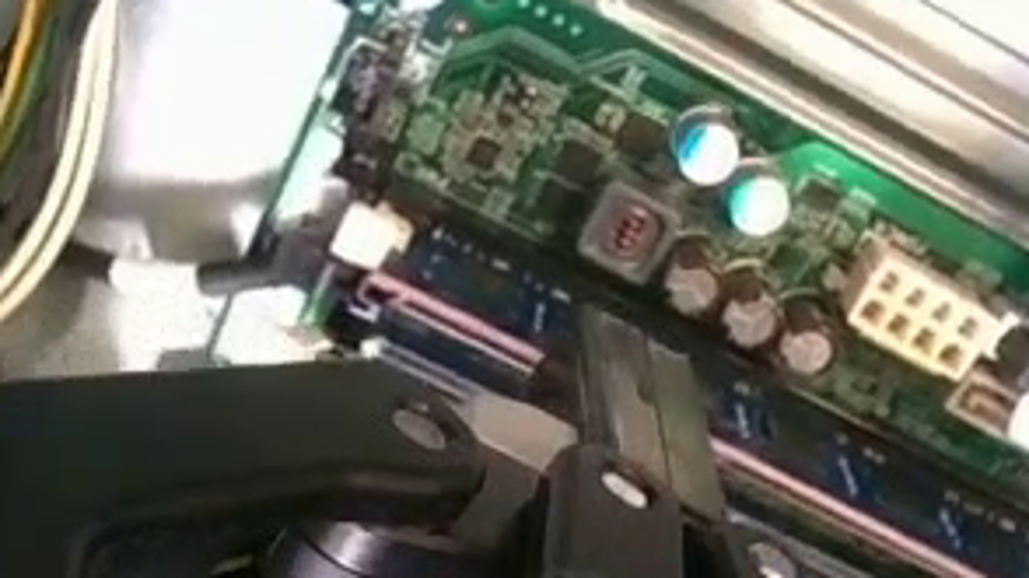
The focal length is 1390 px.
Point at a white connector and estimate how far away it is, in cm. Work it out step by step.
Pixel: (904, 306)
Opposite edges: (849, 274), (985, 353)
Size in pixels = √((985 - 849)² + (353 - 274)²) = 157 px
Actual size ≈ 2.1 cm
Distance = focal length × actual size / size in pixels = 1390 × 2.1 / 157 = 18.6 cm
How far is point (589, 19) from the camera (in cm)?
18.1
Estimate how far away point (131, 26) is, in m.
0.19
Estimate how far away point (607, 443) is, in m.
0.13
